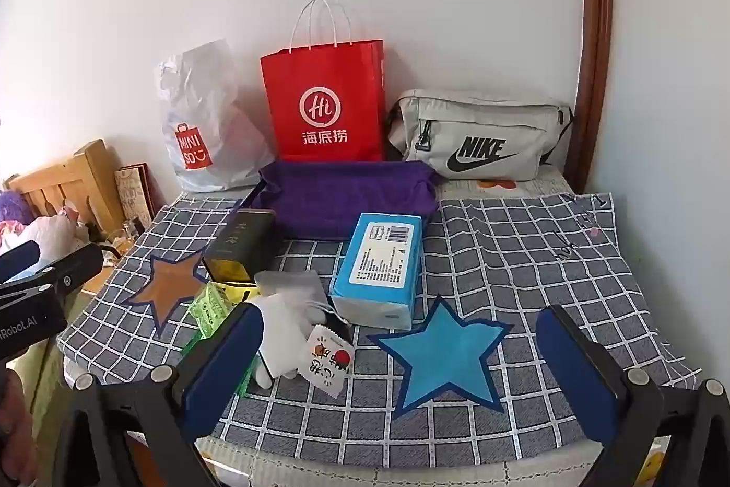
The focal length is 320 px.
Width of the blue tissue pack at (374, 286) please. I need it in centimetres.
9.2
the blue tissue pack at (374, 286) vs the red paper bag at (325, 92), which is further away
red paper bag
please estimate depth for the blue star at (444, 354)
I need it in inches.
13.1
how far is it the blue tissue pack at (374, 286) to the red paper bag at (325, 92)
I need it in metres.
0.406
